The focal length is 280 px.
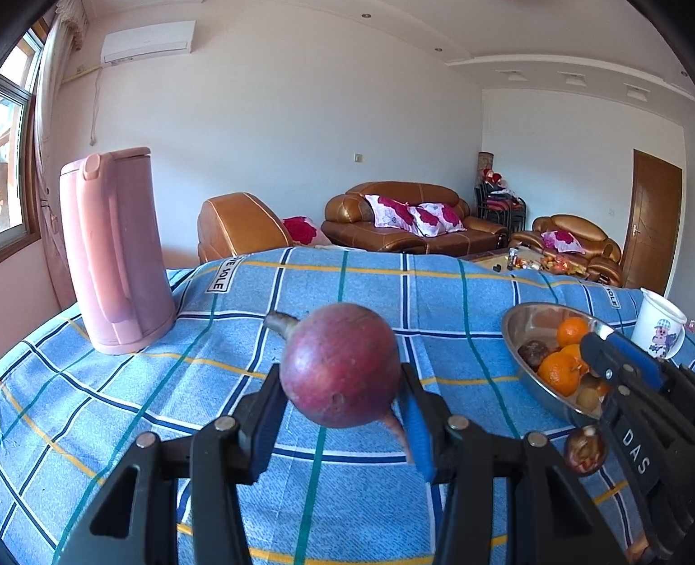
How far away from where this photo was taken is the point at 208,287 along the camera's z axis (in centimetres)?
33.5

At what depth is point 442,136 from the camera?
3285mm

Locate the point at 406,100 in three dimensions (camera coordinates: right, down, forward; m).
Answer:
(0.727, -2.231, 2.800)

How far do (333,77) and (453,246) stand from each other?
2.09m

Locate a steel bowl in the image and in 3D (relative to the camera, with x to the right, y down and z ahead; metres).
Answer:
[530, 317], at (0.240, 0.041, 0.301)

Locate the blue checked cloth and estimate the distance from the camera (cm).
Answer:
(124, 398), 17.6 cm

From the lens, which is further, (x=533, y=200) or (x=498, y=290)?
(x=533, y=200)

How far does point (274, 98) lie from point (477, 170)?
334.5cm

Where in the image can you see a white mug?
(659,324)

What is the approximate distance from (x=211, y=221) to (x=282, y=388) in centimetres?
144.3

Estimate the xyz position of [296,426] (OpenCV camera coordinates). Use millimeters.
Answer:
(-38, 108, 186)

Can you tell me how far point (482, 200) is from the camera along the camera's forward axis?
3625 millimetres

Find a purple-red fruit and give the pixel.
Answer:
(341, 364)

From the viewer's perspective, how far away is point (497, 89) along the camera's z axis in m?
3.25

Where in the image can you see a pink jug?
(113, 249)

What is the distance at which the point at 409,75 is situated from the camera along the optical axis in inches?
106.17

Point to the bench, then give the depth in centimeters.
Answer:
(124, 421), 15.2 centimeters

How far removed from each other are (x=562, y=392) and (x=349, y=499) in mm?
204

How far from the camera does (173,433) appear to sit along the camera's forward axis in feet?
0.52

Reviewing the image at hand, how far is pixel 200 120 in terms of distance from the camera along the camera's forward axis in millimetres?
1765

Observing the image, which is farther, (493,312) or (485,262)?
(485,262)

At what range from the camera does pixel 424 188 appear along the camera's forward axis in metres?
3.07

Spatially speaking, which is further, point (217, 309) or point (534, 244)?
point (534, 244)
